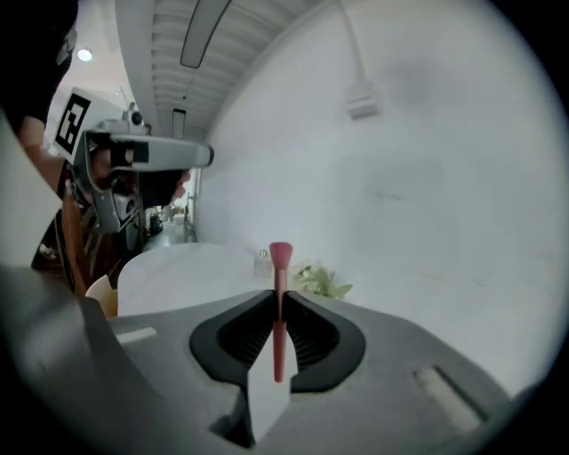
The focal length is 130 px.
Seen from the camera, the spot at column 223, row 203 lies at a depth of 119.2 cm.
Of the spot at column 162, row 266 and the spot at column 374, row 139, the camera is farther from the spot at column 162, row 266.
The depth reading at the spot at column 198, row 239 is 291.0 cm.
